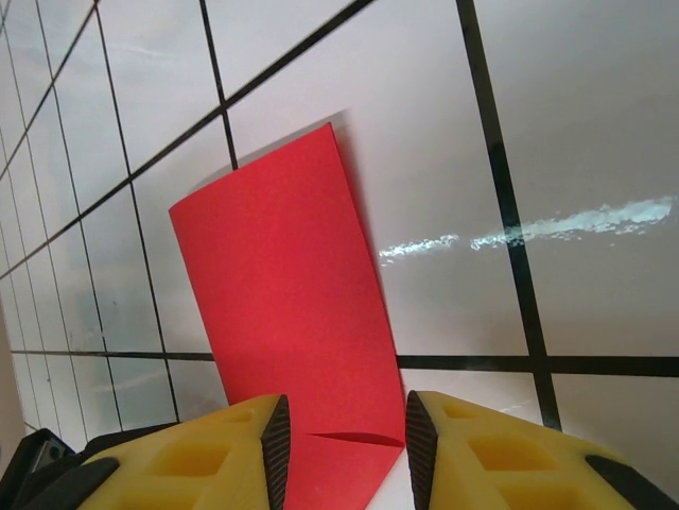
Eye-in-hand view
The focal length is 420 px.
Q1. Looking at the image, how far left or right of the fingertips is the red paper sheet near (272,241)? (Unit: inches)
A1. Left by 1.0 inches

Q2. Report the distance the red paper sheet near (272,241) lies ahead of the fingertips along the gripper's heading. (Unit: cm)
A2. 7.0 centimetres

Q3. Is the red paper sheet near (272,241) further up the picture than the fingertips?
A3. Yes

